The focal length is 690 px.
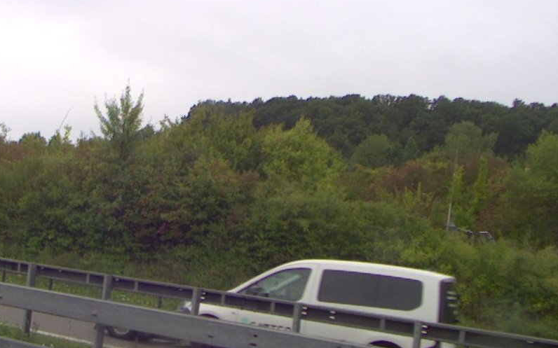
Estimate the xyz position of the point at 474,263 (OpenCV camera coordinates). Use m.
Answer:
(5.49, 2.56, 21.51)

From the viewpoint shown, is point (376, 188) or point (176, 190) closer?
point (176, 190)

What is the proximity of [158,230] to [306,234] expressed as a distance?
241 inches

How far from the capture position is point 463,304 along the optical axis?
10.0 metres

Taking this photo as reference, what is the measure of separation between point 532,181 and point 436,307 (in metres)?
41.2

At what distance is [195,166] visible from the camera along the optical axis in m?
24.2

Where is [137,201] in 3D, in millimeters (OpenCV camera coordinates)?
(-5064, 881, 24470)

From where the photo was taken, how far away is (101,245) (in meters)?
25.2

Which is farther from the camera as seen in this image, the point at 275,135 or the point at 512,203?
the point at 512,203

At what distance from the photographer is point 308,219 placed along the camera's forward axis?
22.7 m

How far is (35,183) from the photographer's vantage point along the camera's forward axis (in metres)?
26.9

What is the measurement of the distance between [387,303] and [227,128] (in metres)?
18.7

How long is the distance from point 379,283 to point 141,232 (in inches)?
611

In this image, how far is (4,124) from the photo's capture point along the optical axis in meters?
41.3

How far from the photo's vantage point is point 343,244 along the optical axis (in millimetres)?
22378

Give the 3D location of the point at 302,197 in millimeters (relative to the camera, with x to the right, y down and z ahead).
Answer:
(673, 750, 22814)

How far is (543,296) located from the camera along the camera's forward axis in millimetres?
20146

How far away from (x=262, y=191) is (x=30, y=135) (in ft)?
86.9

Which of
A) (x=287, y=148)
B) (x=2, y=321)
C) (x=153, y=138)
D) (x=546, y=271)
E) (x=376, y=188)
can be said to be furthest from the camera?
(x=376, y=188)

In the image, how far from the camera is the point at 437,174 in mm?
63697

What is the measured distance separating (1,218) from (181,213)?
8.66 m

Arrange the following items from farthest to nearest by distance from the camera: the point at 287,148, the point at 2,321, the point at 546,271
1. the point at 287,148
2. the point at 546,271
3. the point at 2,321

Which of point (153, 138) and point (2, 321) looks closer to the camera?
point (2, 321)
